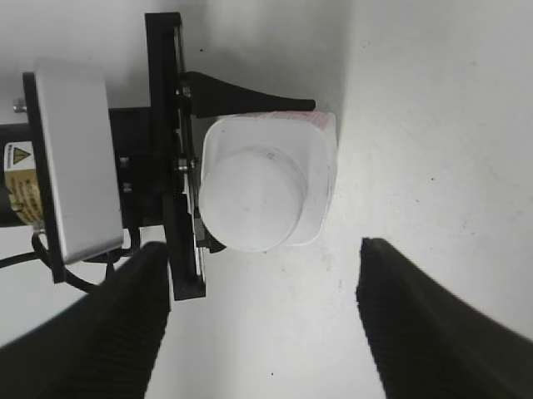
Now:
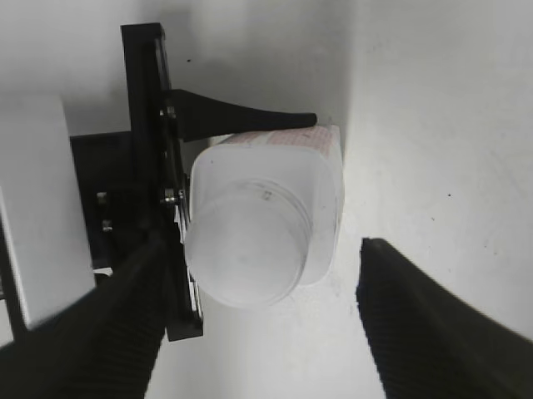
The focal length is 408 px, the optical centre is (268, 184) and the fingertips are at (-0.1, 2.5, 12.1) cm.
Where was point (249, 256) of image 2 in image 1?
[253, 205]
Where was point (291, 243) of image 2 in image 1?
[289, 196]
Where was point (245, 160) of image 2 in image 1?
[252, 130]
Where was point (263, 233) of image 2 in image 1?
[267, 187]
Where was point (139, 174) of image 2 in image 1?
[156, 144]
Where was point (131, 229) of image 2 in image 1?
[148, 192]
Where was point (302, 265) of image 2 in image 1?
[299, 214]
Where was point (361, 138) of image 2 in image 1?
[354, 125]
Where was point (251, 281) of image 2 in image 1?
[254, 227]
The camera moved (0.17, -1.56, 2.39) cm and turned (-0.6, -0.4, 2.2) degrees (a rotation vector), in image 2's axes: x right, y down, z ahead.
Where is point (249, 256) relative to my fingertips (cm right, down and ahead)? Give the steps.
Match in image 1: (253, 205)
Lens distortion: small
With the camera's turn undone = (253, 205) rotated by (0.6, 0.4, -2.2) degrees = (257, 201)
Disparity in y = 201 - 256 = -55 px
Pixels from centre = 201 - 184 = 17 px
Depth = (focal length * move down - pixels from centre * move ahead) / disparity = (408 * (-1.56) - 17 * 2.39) / (-55) = (-636.48 - 40.63) / (-55) = -677.11 / (-55) = 12.3 cm
Right of the camera = (x - centre x) * depth / focal length = (249 - 268) * 12.3 / 408 = -0.6 cm
Down from the camera = (y - centre y) * depth / focal length = (256 - 184) * 12.3 / 408 = 2.2 cm
From the fingertips = (right, down, depth) - fingertips = (-0.6, 2.2, 12.3) - (-0.1, 2.5, 12.1) = (-0.5, -0.3, 0.2) cm
Would closing now pinch that exact spot? yes
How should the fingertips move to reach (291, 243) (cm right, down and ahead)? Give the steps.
Match in image 1: (289, 196)
Lens distortion: small
With the camera's turn undone = (289, 196) rotated by (0.6, 0.4, -2.2) degrees = (292, 191)
Disparity in y = 191 - 243 = -52 px
Pixels from centre = 191 - 184 = 7 px
Depth = (focal length * move down - pixels from centre * move ahead) / disparity = (408 * (-1.56) - 7 * 2.39) / (-52) = (-636.48 - 16.73) / (-52) = -653.21 / (-52) = 12.6 cm
Right of the camera = (x - centre x) * depth / focal length = (291 - 268) * 12.6 / 408 = 0.7 cm
Down from the camera = (y - centre y) * depth / focal length = (243 - 184) * 12.6 / 408 = 1.8 cm
From the fingertips = (right, down, depth) - fingertips = (0.7, 1.8, 12.6) - (-0.1, 2.5, 12.1) = (0.8, -0.7, 0.5) cm
Would closing now pinch that exact spot? maybe
